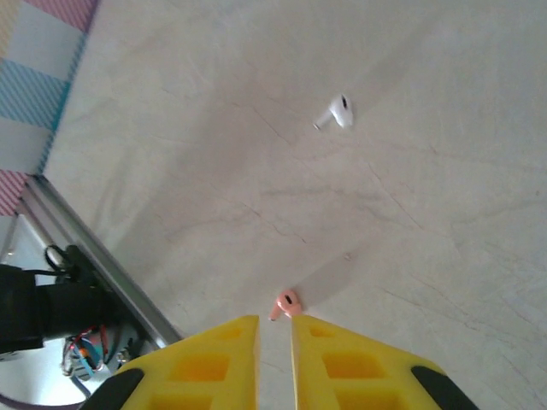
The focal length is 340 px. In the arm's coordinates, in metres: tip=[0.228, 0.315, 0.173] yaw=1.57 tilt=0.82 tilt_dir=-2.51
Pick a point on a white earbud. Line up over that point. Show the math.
White earbud: pixel (338, 110)
Going straight down, the gripper lands at: (401, 290)
Offset right in the image ~ -0.031 m
Offset up in the image ~ 0.131 m
Image right, in the arm's axes = (cos(yaw), sin(yaw)) = (cos(1.57), sin(1.57)) = (0.001, 1.000)
Image up, in the arm's axes = (-sin(yaw), cos(yaw)) = (-1.000, 0.001)
Move = offset right * image right + offset up * image up = -0.031 * (0.001, 1.000) + 0.131 * (-1.000, 0.001) = (-0.131, -0.031) m
New position = tip + move = (0.228, 0.315) + (-0.131, -0.031) = (0.097, 0.284) m
Length of the move = sqrt((-0.131)**2 + (-0.031)**2) = 0.135 m
Lined up before the move (within 0.02 m)? 0.135 >= 0.02, so no
